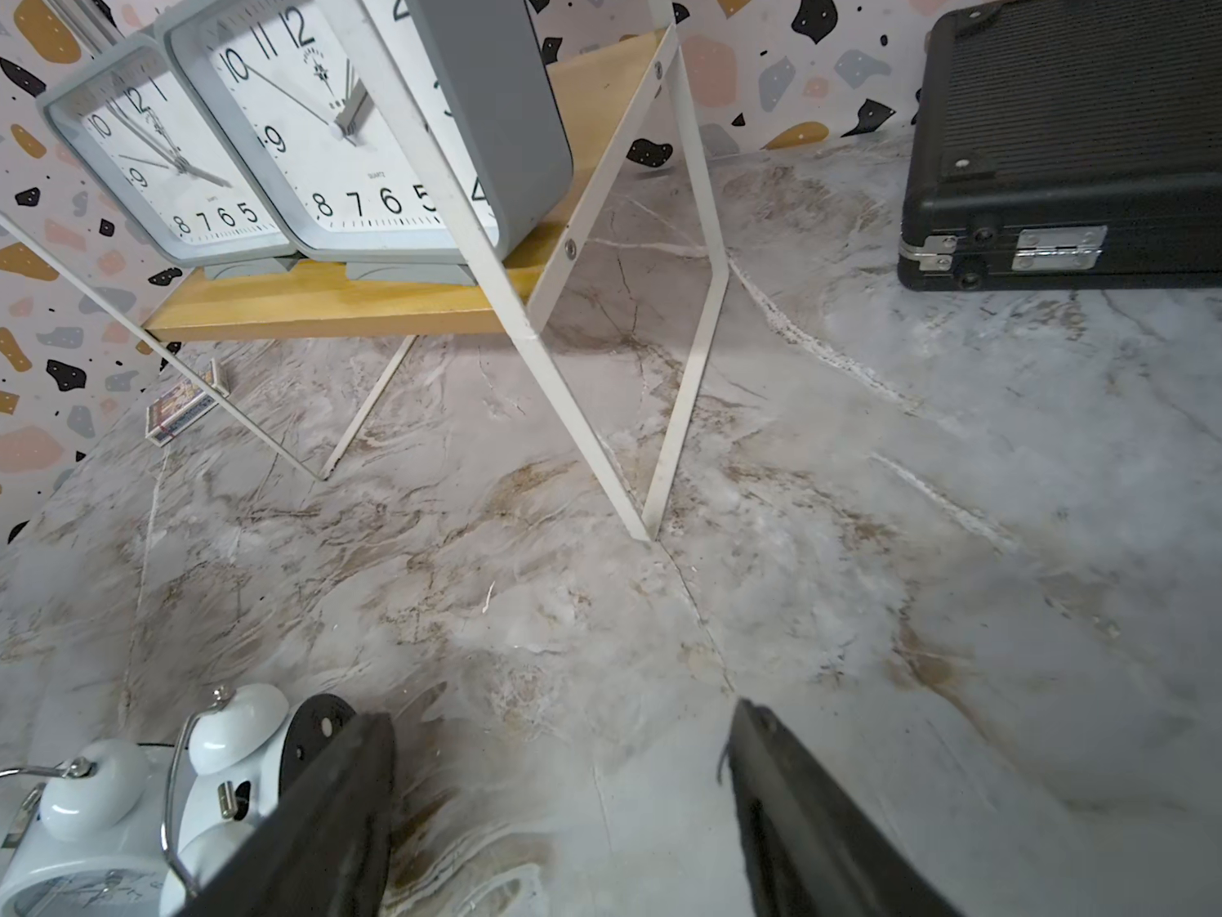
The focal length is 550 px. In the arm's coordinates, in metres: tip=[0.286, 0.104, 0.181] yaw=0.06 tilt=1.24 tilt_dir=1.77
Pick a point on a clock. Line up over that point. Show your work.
Clock: pixel (125, 114)
Going straight down, the gripper lands at: (728, 869)
Offset right in the image ~ -0.197 m
Offset up in the image ~ 0.253 m
Image right, in the arm's axes = (cos(yaw), sin(yaw)) = (cos(0.06), sin(0.06)) = (0.998, 0.060)
Image up, in the arm's axes = (-sin(yaw), cos(yaw)) = (-0.060, 0.998)
Move = offset right * image right + offset up * image up = -0.197 * (0.998, 0.060) + 0.253 * (-0.060, 0.998) = (-0.212, 0.241) m
New position = tip + move = (0.286, 0.104) + (-0.212, 0.241) = (0.074, 0.345) m
Length of the move = sqrt((-0.212)**2 + 0.241**2) = 0.321 m
Already lined up (within 0.02 m)? 0.321 >= 0.02, so no
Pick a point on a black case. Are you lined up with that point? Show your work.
Black case: pixel (1138, 149)
Going straight down, the gripper lands at: (728, 869)
Offset right in the image ~ 0.245 m
Offset up in the image ~ 0.233 m
Image right, in the arm's axes = (cos(yaw), sin(yaw)) = (cos(0.06), sin(0.06)) = (0.998, 0.060)
Image up, in the arm's axes = (-sin(yaw), cos(yaw)) = (-0.060, 0.998)
Move = offset right * image right + offset up * image up = 0.245 * (0.998, 0.060) + 0.233 * (-0.060, 0.998) = (0.231, 0.247) m
New position = tip + move = (0.286, 0.104) + (0.231, 0.247) = (0.517, 0.351) m
Length of the move = sqrt(0.231**2 + 0.247**2) = 0.338 m
Lined up (within 0.02 m)? 0.338 >= 0.02, so no
